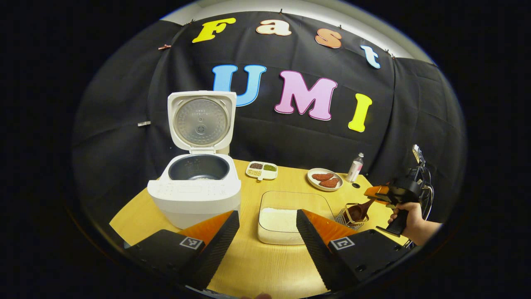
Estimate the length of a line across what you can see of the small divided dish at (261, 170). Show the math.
True span ≈ 16.4 cm
Opposite edges: (245, 169), (277, 173)
Apparent span = √((277 - 245)² + (173 - 169)²) = 32 px
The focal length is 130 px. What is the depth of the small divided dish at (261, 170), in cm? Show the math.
Depth = focal length · true span / apparent span = 130 · 16.4 / 32 = 66.6 cm
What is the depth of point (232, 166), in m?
0.417
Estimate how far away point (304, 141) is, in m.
0.774
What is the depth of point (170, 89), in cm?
63.7
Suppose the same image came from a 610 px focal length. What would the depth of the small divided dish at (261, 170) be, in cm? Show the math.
Depth = focal length · true span / apparent span = 610 · 16.4 / 32 = 312.6 cm
